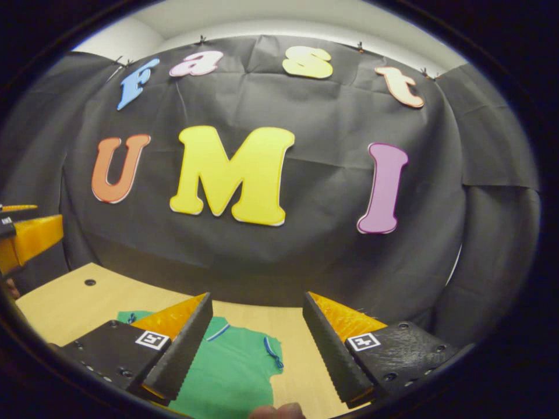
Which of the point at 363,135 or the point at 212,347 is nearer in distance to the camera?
the point at 212,347

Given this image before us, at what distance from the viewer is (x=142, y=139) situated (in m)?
0.493

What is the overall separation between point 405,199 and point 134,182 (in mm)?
907

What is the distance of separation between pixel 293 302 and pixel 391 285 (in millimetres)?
374

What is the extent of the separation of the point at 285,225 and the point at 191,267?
32.2 cm

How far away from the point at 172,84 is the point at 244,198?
660 millimetres

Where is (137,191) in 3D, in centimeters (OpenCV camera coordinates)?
(-46.3, -7.1, 48.1)

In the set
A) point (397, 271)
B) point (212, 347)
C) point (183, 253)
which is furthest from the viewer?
point (397, 271)

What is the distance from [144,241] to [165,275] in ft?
0.500

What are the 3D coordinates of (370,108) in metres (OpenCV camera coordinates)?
(0.364, -0.442, 0.559)

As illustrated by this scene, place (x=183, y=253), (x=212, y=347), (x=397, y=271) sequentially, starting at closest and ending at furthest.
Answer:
(x=212, y=347)
(x=183, y=253)
(x=397, y=271)

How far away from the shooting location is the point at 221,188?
501 mm

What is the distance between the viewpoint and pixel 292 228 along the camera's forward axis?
1.662 feet

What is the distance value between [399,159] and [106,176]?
1052mm

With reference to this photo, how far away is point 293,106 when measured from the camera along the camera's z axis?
1.783 feet

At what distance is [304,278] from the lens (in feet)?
1.776

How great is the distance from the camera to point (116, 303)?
1.105 ft

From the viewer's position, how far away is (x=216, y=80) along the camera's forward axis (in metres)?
0.528

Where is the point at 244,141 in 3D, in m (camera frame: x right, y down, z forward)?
(-0.099, -0.233, 0.515)

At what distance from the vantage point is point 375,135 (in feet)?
1.786

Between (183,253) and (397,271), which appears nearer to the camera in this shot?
(183,253)

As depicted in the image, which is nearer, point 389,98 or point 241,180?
point 241,180

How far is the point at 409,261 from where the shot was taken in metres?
0.529
